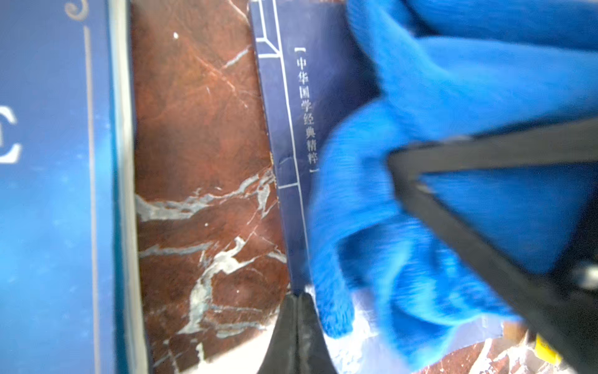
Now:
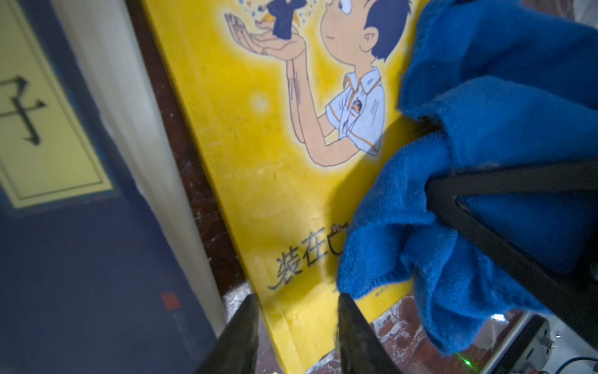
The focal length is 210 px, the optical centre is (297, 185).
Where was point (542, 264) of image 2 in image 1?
moved
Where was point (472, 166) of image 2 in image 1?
moved
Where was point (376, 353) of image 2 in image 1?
on the gripper
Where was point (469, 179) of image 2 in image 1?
moved
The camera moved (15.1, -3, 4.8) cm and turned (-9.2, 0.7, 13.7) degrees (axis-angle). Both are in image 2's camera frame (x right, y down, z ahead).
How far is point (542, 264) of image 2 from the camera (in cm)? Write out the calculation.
Match in image 1: it moved, so can't triangulate
Depth ≈ 8.3 cm
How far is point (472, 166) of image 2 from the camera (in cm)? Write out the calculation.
Match in image 1: it moved, so can't triangulate
Depth ≈ 9.7 cm
